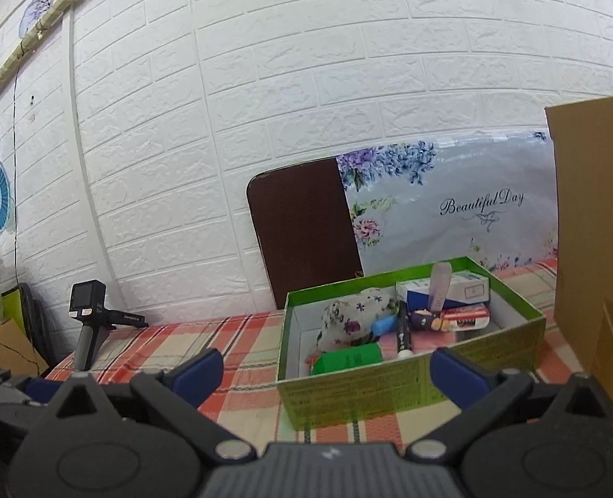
Operator: Check which of pixel (476, 411) and pixel (221, 13) is farther from the camera.
Robot: Pixel (221, 13).
Operator: Does the gap between the lens and pixel (229, 401) exceed 26 centimetres? Answer yes or no.
Robot: Yes.
Operator: Judging from the image, how far is pixel (100, 186) from pixel (221, 13), in cm?
Robot: 43.0 centimetres.
Operator: At what distance from the camera does pixel (202, 127) appear, in cm?
Robot: 56.2 centimetres.
Operator: What distance is pixel (210, 279) from the camera at, in cm?
Robot: 63.5 centimetres.
Operator: What's the camera's distance to pixel (100, 186), in cm?
Robot: 61.0 centimetres.
